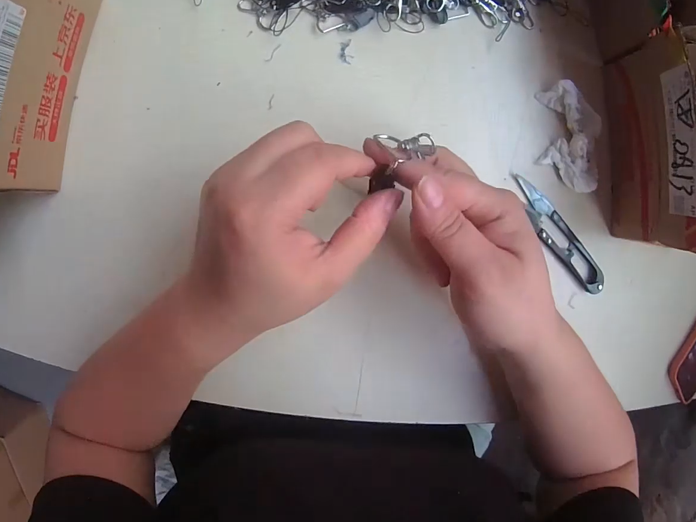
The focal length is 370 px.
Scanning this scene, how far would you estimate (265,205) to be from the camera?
0.138 m

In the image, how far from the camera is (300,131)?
0.156 m

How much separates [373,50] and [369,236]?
15.6 cm

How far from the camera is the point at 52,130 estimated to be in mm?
216

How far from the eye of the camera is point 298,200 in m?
0.145

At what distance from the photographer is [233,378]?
273 mm

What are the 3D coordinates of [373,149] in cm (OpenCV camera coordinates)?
(1.3, -5.5, 17.8)

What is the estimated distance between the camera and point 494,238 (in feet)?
0.529

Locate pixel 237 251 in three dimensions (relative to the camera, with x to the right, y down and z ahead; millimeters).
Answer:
(-45, -4, 146)

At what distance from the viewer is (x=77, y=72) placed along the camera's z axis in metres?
0.224

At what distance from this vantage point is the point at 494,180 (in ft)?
0.831

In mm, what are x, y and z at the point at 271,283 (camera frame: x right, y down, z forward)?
(-33, 10, 156)

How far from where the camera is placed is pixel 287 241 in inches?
5.90
